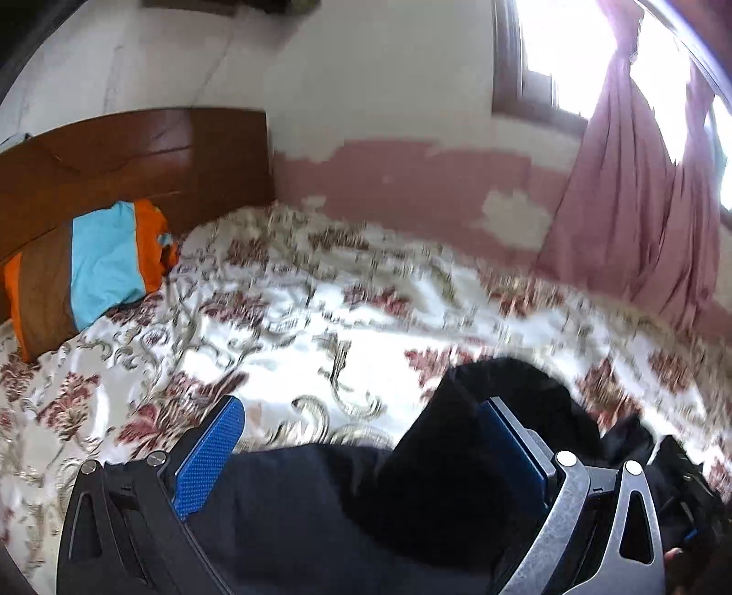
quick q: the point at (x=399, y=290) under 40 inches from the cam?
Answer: Yes
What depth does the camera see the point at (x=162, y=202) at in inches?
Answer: 26.1 inches
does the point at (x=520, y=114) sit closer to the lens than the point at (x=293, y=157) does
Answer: Yes
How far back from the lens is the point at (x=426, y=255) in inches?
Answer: 24.3 inches
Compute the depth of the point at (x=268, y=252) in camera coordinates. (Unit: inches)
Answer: 28.9 inches
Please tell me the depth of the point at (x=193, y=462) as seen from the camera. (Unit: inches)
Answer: 2.6 inches
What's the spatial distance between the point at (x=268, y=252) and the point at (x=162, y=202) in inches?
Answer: 16.1 inches
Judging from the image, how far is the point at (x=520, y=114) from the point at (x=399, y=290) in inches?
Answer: 26.7 inches
